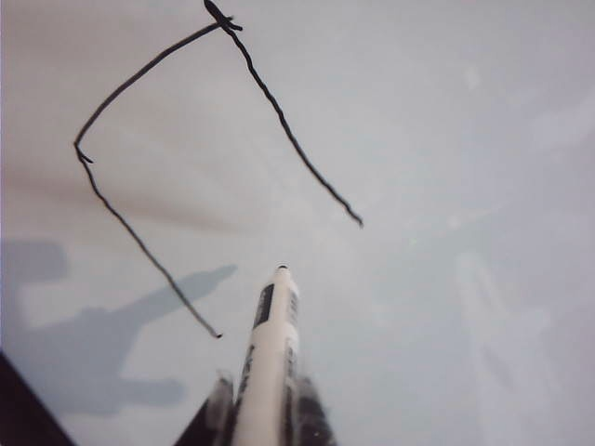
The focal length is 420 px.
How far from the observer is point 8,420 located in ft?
0.984

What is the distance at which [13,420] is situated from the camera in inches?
11.87
